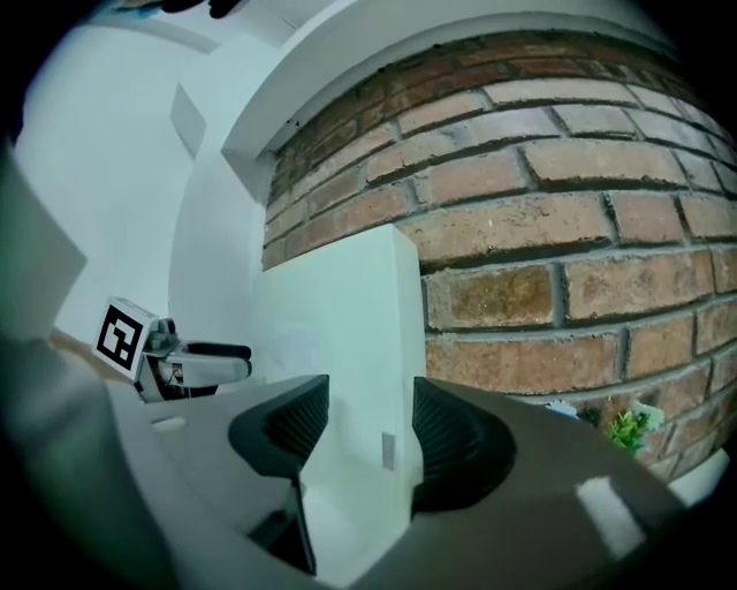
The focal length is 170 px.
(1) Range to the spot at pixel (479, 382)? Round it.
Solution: Around 5 inches.
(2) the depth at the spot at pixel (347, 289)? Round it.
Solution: Around 5 inches.
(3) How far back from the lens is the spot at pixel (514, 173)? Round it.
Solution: Around 4 inches.
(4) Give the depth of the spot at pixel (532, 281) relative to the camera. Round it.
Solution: Around 4 inches.
